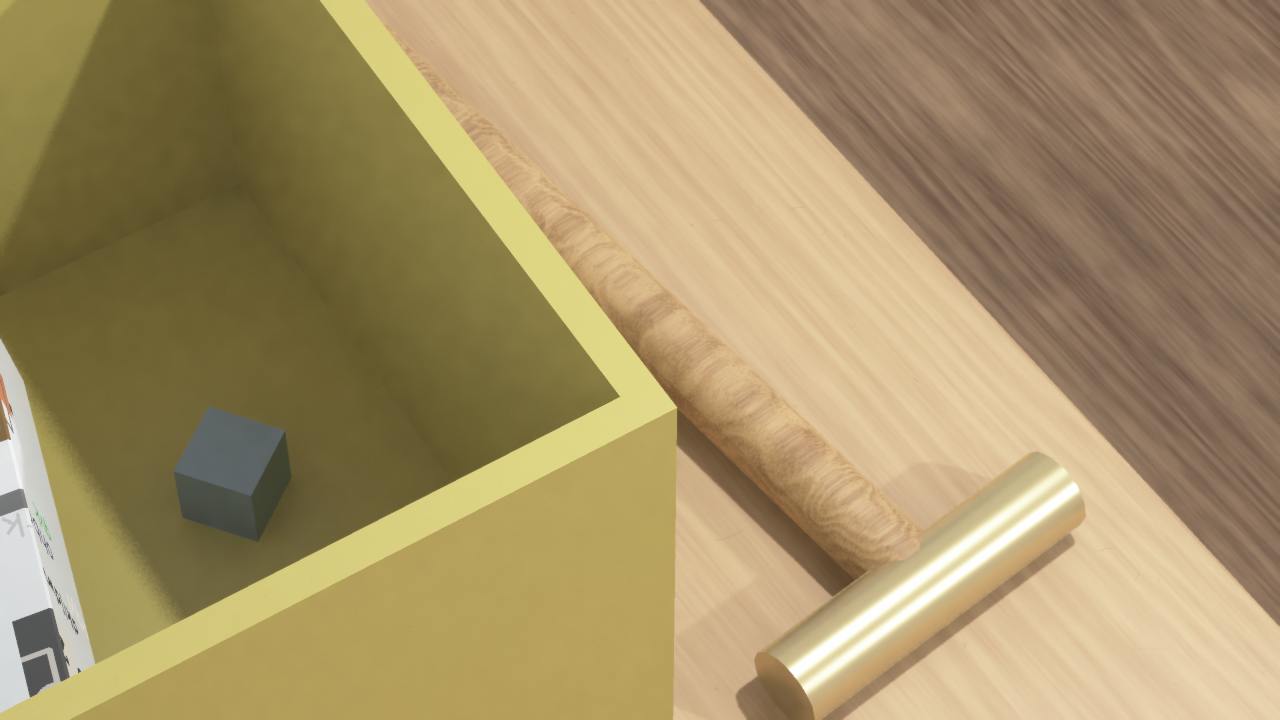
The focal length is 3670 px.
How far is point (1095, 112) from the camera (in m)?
2.205
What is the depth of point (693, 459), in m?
1.140
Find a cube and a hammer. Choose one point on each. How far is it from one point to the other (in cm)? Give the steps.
Cube: at (233, 474), depth ≈ 110.2 cm
Hammer: at (797, 464), depth ≈ 110.9 cm
Gap across the image ≈ 17.0 cm
Depth gap = 110.9 − 110.2 = 0.7 cm
Total distance = √(gap across the image² + depth gap²) = √(17.0² + 0.7²) = 17.0 cm
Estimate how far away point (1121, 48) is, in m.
2.234
